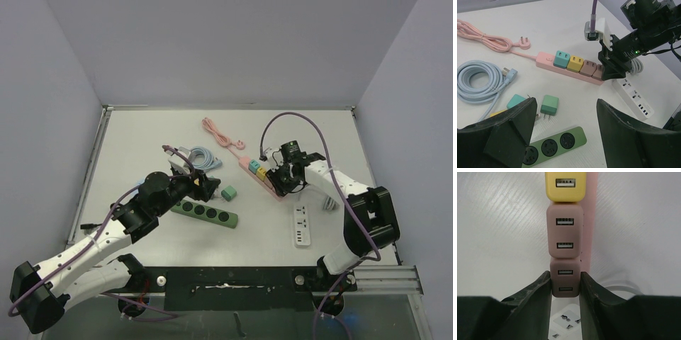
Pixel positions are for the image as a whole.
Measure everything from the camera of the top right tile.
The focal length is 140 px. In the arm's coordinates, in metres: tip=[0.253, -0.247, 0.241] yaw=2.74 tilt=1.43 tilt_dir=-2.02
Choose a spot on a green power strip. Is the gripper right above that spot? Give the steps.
Green power strip: pixel (553, 147)
Going straight down, the gripper lands at: (543, 137)
Gap right in the picture ≈ 0.022 m
Gap up in the picture ≈ -0.026 m
Picture right, in the arm's axes = (cos(yaw), sin(yaw)) = (cos(2.74), sin(2.74)) = (-0.920, 0.391)
Picture up, in the arm's axes = (-sin(yaw), cos(yaw)) = (-0.391, -0.920)
Move = gap right × picture right + gap up × picture up = 0.022 × (-0.920, 0.391) + (-0.026) × (-0.391, -0.920) = (-0.010, 0.033) m
Target = tip + move = (0.253, -0.247) + (-0.010, 0.033) = (0.243, -0.214) m
Length of the move = √((-0.010)² + 0.033²) = 0.034 m
Lined up (within 0.02 m)? 0.034 ≥ 0.02, so no
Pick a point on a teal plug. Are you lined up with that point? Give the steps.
Teal plug: pixel (561, 58)
Going straight down, the gripper lands at: (543, 137)
Gap right in the picture ≈ 0.021 m
Gap up in the picture ≈ 0.198 m
Picture right, in the arm's axes = (cos(yaw), sin(yaw)) = (cos(2.74), sin(2.74)) = (-0.920, 0.391)
Picture up, in the arm's axes = (-sin(yaw), cos(yaw)) = (-0.391, -0.920)
Move = gap right × picture right + gap up × picture up = 0.021 × (-0.920, 0.391) + 0.198 × (-0.391, -0.920) = (-0.097, -0.174) m
Target = tip + move = (0.253, -0.247) + (-0.097, -0.174) = (0.156, -0.421) m
Length of the move = √((-0.097)² + (-0.174)²) = 0.199 m
Lined up (within 0.02 m)? 0.199 ≥ 0.02, so no
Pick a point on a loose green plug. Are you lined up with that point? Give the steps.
Loose green plug: pixel (549, 106)
Going straight down, the gripper lands at: (543, 137)
Gap right in the picture ≈ 0.005 m
Gap up in the picture ≈ 0.073 m
Picture right, in the arm's axes = (cos(yaw), sin(yaw)) = (cos(2.74), sin(2.74)) = (-0.920, 0.391)
Picture up, in the arm's axes = (-sin(yaw), cos(yaw)) = (-0.391, -0.920)
Move = gap right × picture right + gap up × picture up = 0.005 × (-0.920, 0.391) + 0.073 × (-0.391, -0.920) = (-0.033, -0.065) m
Target = tip + move = (0.253, -0.247) + (-0.033, -0.065) = (0.220, -0.312) m
Length of the move = √((-0.033)² + (-0.065)²) = 0.073 m
Lined up (within 0.02 m)? 0.073 ≥ 0.02, so no
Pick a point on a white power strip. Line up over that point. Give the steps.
White power strip: pixel (634, 96)
Going straight down, the gripper lands at: (543, 137)
Gap right in the picture ≈ 0.277 m
Gap up in the picture ≈ 0.136 m
Picture right, in the arm's axes = (cos(yaw), sin(yaw)) = (cos(2.74), sin(2.74)) = (-0.920, 0.391)
Picture up, in the arm's axes = (-sin(yaw), cos(yaw)) = (-0.391, -0.920)
Move = gap right × picture right + gap up × picture up = 0.277 × (-0.920, 0.391) + 0.136 × (-0.391, -0.920) = (-0.308, -0.017) m
Target = tip + move = (0.253, -0.247) + (-0.308, -0.017) = (-0.055, -0.264) m
Length of the move = √((-0.308)² + (-0.017)²) = 0.308 m
Lined up before the move (within 0.02 m)? 0.308 ≥ 0.02, so no
